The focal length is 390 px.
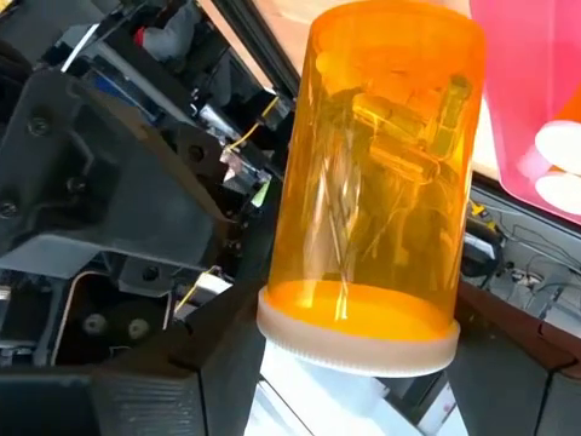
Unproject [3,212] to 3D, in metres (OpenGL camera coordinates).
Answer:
(-0.080, 0.001, -0.114)

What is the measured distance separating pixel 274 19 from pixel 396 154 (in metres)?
0.486

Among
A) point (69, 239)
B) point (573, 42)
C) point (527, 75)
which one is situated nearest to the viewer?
point (69, 239)

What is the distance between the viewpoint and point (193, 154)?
0.180 meters

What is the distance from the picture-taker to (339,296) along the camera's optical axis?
7.6 cm

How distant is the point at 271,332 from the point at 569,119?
0.261 metres

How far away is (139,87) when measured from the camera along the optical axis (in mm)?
876

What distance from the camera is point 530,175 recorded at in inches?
13.34

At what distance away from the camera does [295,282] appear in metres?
0.080

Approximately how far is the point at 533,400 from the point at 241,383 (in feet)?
0.157

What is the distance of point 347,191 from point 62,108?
0.292 ft

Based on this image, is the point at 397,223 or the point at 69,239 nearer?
the point at 397,223

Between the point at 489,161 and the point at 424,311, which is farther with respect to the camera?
the point at 489,161

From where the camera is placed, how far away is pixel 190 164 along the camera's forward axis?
0.176 metres

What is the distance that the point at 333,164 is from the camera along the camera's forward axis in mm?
80

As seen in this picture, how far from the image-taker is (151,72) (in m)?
0.881

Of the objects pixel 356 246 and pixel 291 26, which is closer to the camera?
pixel 356 246

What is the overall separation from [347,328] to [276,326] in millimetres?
14

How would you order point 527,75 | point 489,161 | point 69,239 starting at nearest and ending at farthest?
1. point 69,239
2. point 527,75
3. point 489,161

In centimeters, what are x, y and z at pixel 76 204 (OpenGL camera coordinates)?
(-6.0, 0.4, -11.4)

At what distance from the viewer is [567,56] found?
260 millimetres

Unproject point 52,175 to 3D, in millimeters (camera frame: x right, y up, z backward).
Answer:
(-69, 12, -118)

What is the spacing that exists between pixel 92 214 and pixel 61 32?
0.409 meters
